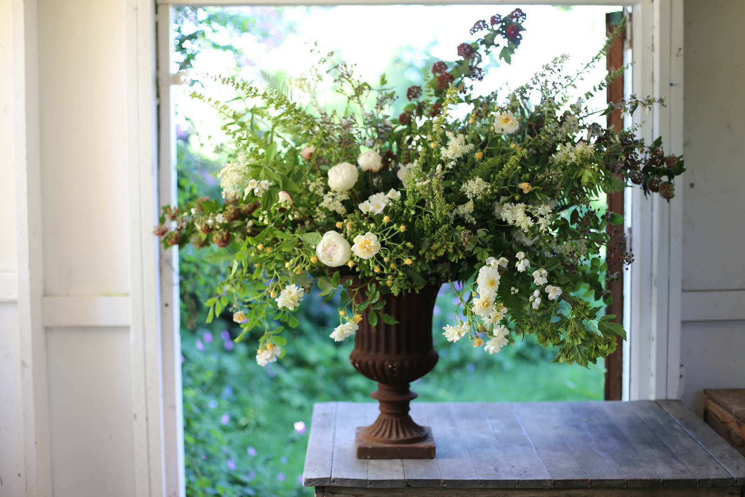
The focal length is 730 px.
Q: How far from the camera would you say the urn pedestal foot is in m?
A: 1.59 meters
Q: What is the distance between the camera and the floral arrangement in m?
A: 1.41 meters
Q: Am I right that the rusty urn at (396, 374) is closer to the camera than the spot at pixel (108, 252), or not?
A: yep
Q: If you measured from the camera, would the spot at pixel (301, 242) or the spot at pixel (714, 99) be closer?
A: the spot at pixel (301, 242)
